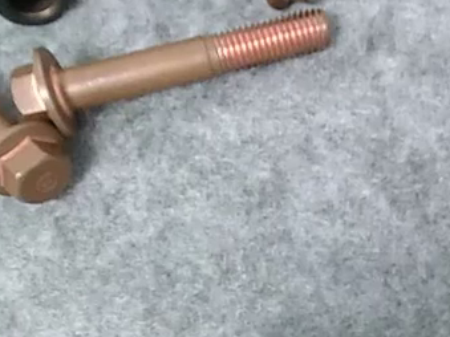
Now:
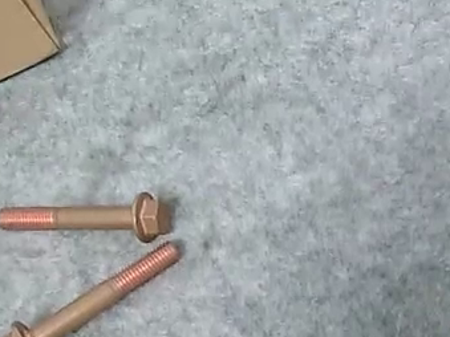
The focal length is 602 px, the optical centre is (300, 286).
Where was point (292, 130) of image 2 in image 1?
out of view
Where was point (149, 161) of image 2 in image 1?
out of view
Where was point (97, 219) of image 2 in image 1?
out of view
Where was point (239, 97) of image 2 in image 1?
out of view
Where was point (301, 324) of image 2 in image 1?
out of view
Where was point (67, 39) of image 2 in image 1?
out of view
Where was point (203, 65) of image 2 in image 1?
out of view
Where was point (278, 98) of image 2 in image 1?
out of view
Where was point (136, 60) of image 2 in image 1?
out of view
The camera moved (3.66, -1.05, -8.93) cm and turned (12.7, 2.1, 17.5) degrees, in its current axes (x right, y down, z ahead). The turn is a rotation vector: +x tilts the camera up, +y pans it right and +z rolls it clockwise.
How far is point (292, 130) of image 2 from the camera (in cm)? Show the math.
In image 1: out of view, so can't triangulate
Estimated depth: about 26.0 cm
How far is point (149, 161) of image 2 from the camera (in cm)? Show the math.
In image 1: out of view, so can't triangulate
Estimated depth: about 26.2 cm
